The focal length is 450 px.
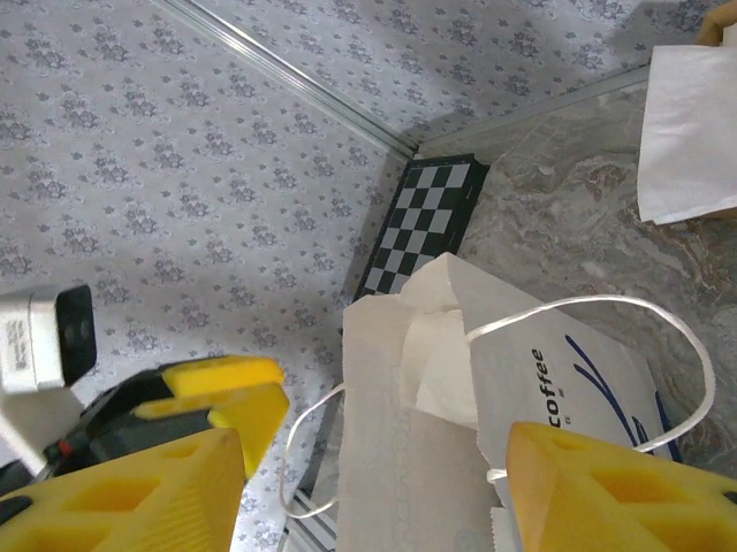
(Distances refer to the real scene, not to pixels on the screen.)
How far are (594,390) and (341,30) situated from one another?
63.4 cm

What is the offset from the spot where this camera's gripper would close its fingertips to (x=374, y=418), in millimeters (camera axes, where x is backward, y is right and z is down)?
(-235, 2, 68)

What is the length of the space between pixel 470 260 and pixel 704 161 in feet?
1.101

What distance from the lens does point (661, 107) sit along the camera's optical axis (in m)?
0.451

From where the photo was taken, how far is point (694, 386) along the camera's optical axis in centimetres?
40.9

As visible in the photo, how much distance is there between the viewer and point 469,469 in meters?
0.369

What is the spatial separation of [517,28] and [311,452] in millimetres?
798

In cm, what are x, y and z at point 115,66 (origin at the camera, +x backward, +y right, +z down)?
(-68.0, -38.9, -32.2)

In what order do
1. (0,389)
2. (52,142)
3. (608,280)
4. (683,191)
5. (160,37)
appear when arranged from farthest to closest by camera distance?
(160,37), (52,142), (608,280), (683,191), (0,389)

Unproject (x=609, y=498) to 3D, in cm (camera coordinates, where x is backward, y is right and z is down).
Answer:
(-6.2, 3.3, 3.1)

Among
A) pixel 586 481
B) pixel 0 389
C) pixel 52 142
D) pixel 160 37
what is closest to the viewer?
pixel 586 481

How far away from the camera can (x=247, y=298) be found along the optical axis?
2.623 ft

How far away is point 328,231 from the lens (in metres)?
0.893

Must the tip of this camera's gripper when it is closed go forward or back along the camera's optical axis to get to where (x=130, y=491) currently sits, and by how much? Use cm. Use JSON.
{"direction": "back", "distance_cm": 2.1}

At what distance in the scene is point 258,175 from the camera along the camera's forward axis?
80.9 cm

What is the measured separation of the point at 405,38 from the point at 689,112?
404 millimetres

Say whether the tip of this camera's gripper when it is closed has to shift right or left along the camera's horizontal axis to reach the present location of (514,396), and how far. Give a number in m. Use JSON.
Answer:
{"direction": "right", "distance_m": 0.081}

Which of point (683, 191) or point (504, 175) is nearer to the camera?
point (683, 191)

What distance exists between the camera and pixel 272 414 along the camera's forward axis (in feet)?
0.679

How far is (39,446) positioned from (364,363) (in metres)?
0.205

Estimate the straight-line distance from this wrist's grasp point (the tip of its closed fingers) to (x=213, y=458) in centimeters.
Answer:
3.2

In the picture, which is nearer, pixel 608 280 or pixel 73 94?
pixel 608 280

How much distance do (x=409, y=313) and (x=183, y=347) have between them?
52.6 centimetres

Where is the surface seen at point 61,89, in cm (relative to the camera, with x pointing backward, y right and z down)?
(-64.3, -44.6, -27.1)

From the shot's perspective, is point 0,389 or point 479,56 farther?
point 479,56

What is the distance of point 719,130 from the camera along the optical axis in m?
0.415

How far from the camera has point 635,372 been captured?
40.5 cm
